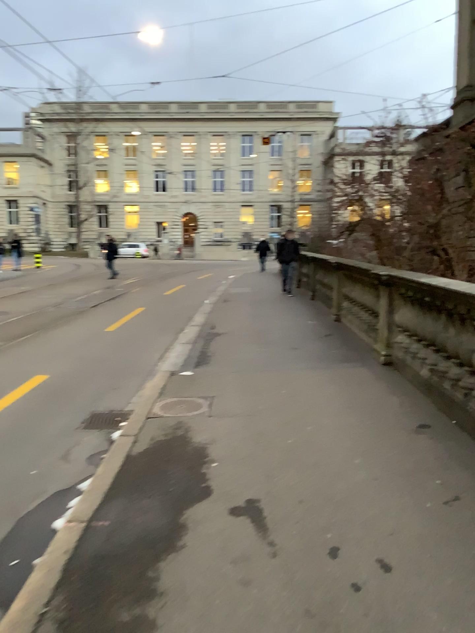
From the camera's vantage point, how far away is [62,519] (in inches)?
116

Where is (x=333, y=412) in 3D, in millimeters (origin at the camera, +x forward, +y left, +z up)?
(4410, -821, -872)

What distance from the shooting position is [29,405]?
4.92 m

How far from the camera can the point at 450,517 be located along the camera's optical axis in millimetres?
2760

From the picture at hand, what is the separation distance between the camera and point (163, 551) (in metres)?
2.54

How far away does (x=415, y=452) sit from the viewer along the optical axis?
11.7 feet

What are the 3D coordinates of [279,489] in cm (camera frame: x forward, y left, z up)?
(313, -26, -108)

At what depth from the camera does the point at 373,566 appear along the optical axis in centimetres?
238

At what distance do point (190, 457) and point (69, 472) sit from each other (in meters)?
0.84

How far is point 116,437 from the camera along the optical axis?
4.08 metres

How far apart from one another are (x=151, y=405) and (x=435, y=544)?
286cm

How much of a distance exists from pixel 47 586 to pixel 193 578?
0.65 m

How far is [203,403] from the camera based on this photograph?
187 inches

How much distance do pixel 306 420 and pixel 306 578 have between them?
1.99m

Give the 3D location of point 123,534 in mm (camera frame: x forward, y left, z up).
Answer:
(2705, 583, -1161)

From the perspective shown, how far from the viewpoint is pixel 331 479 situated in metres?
3.23
